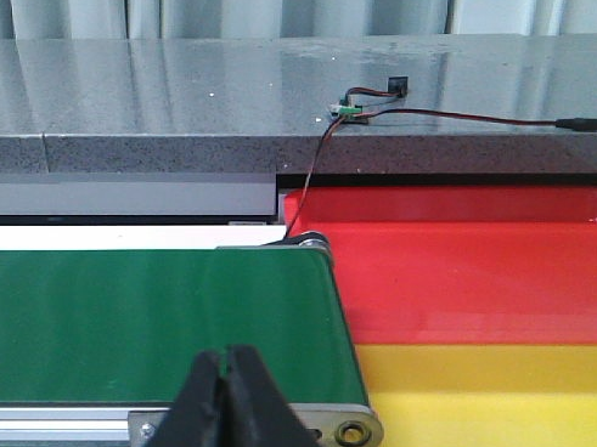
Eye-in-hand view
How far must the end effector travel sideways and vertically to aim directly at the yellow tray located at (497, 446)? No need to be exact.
149mm right, 156mm down.
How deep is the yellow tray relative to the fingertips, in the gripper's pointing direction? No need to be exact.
173mm.
